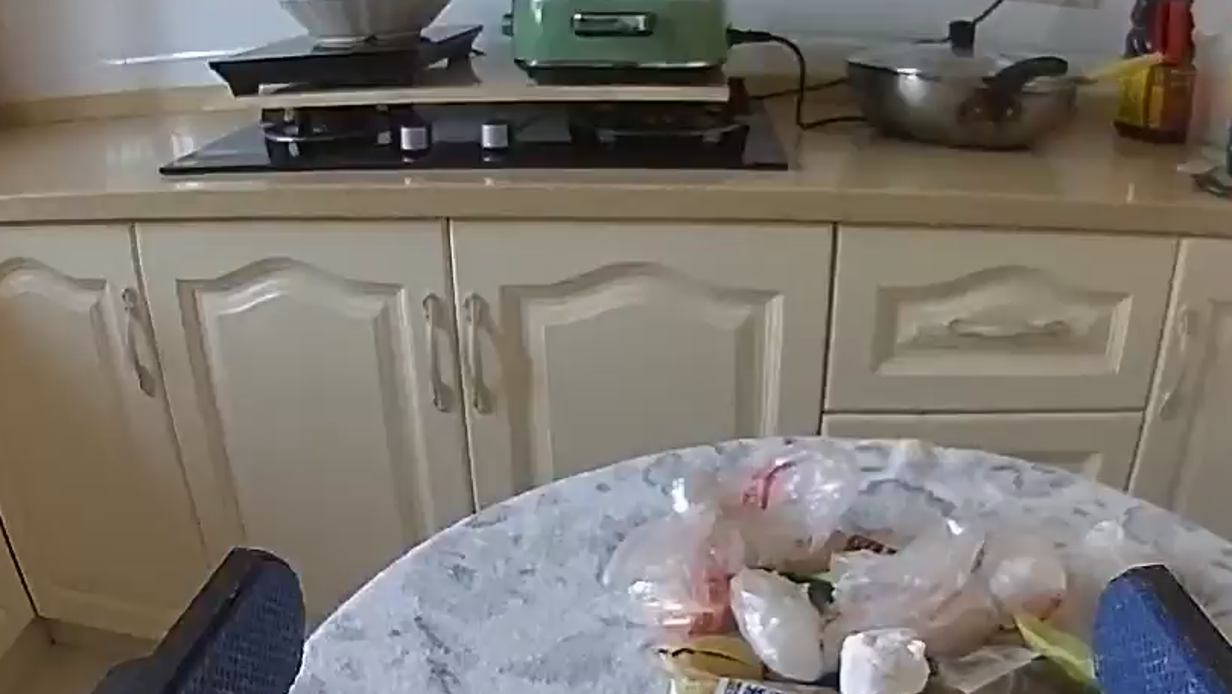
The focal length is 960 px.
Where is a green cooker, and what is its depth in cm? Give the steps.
Location: (635, 9)
Edge pixels: (513, 3), (726, 3)
Apparent size = 726 - 513 = 213 px
Actual size ≈ 23.6 cm
Distance = focal length × actual size / apparent size = 960 × 23.6 / 213 = 106.4 cm
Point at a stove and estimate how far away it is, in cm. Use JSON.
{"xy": [425, 133], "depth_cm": 105.4}
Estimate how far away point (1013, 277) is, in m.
0.994
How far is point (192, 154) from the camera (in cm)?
110.1
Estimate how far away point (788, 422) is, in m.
1.054
